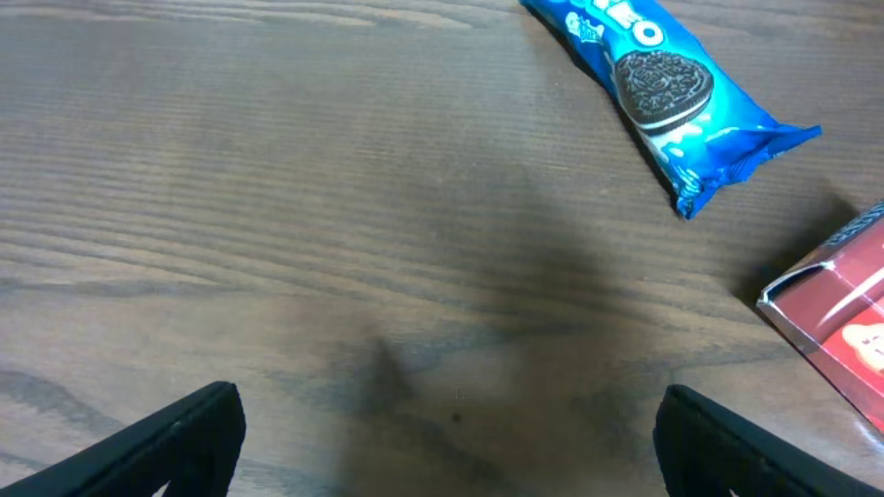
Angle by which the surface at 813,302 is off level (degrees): 76 deg
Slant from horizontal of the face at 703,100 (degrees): 25 deg
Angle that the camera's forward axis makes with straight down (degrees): 28 deg
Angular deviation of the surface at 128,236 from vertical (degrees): 90 deg
